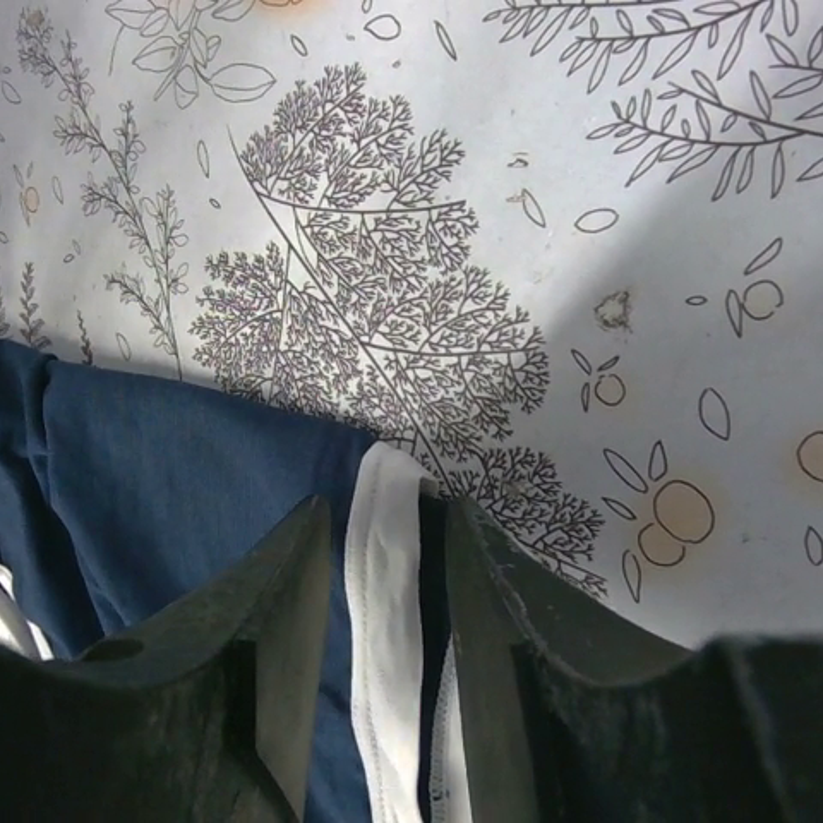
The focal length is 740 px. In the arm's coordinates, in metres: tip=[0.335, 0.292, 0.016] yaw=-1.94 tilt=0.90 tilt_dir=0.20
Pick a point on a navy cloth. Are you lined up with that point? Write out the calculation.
Navy cloth: at (114, 479)
Going straight down, the gripper lands at: (394, 508)
Gap right in the picture ≈ -0.088 m
Gap up in the picture ≈ -0.004 m
Picture right, in the arm's axes = (cos(yaw), sin(yaw)) = (cos(-1.94), sin(-1.94)) = (-0.361, -0.933)
Picture up, in the arm's axes = (-sin(yaw), cos(yaw)) = (0.933, -0.361)
Move = gap right × picture right + gap up × picture up = -0.088 × (-0.361, -0.933) + (-0.004) × (0.933, -0.361) = (0.028, 0.084) m
Target = tip + move = (0.335, 0.292) + (0.028, 0.084) = (0.363, 0.376) m
Length of the move = √(0.028² + 0.084²) = 0.089 m
Lined up (within 0.02 m)? 0.089 ≥ 0.02, so no
